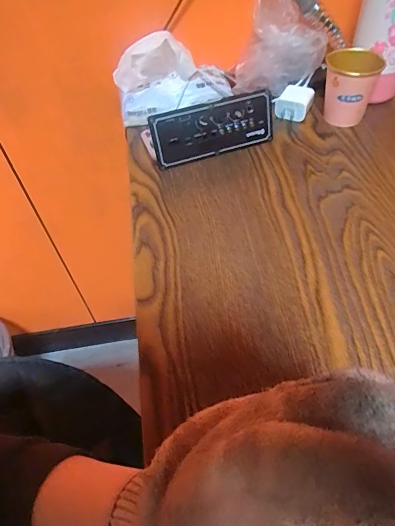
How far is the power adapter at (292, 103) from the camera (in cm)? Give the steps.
Edge pixels: (274, 102), (313, 102)
Actual size: about 5.3 cm
Apparent size = 313 - 274 = 39 px
Focal length: about 390 px
Distance from the camera = focal length * actual size / apparent size = 390 * 5.3 / 39 = 53.0 cm
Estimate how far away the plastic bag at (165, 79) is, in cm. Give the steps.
Edge pixels: (122, 119), (229, 81)
Actual size: about 15.0 cm
Apparent size = sqrt((229 - 122)^2 + (119 - 81)^2) = 114 px
Distance from the camera = focal length * actual size / apparent size = 390 * 15.0 / 114 = 51.3 cm
